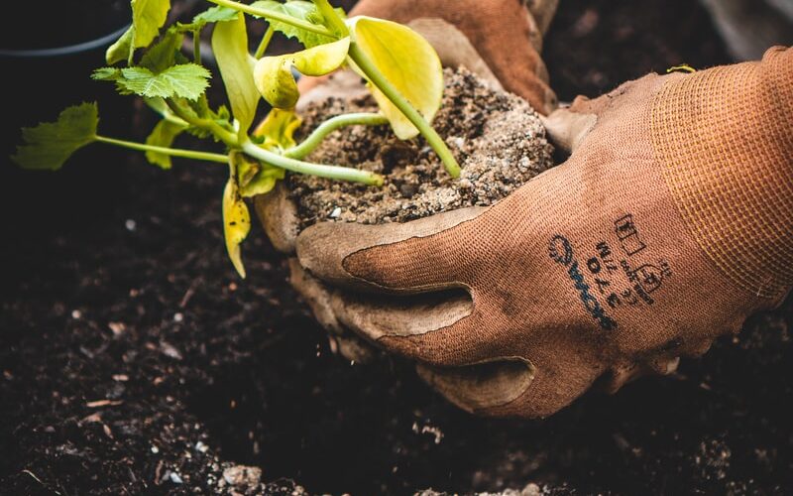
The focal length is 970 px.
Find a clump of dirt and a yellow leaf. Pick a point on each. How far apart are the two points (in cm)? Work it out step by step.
Clump of dirt: pixel (416, 168), depth ≈ 40.4 cm
Yellow leaf: pixel (400, 68), depth ≈ 39.1 cm
Difference across the image ≈ 3.9 cm
Depth difference = 40.4 - 39.1 = 1.3 cm
Distance = sqrt(difference across the image^2 + depth difference^2) = sqrt(3.9^2 + 1.3^2) = 4.1 cm
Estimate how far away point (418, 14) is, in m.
0.450
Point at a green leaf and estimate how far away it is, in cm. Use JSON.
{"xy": [236, 70], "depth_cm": 38.3}
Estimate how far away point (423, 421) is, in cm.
41.7
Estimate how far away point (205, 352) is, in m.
0.455
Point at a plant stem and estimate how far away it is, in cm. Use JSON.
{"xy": [311, 167], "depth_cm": 39.2}
